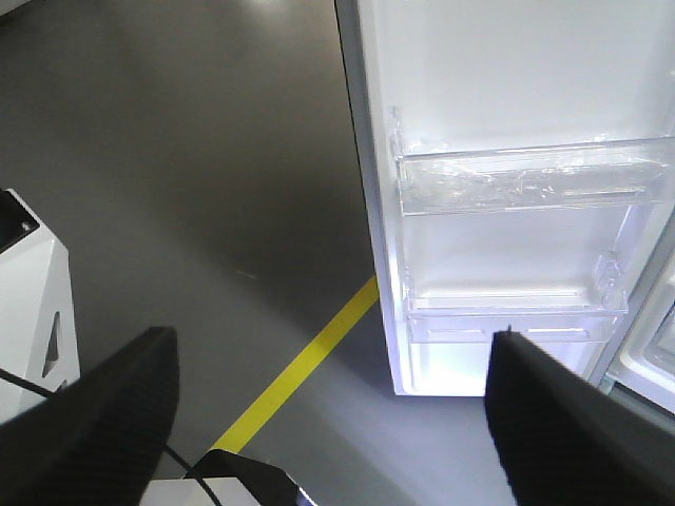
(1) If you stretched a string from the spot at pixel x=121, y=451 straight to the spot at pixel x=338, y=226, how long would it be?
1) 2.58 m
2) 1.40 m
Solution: 2)
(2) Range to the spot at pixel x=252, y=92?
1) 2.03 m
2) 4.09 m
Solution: 1)
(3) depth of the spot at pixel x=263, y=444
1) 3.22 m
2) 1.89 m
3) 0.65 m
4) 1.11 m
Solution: 4)
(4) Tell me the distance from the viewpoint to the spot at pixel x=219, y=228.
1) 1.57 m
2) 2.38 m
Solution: 1)
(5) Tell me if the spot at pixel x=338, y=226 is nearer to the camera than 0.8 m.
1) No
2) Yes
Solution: 1)
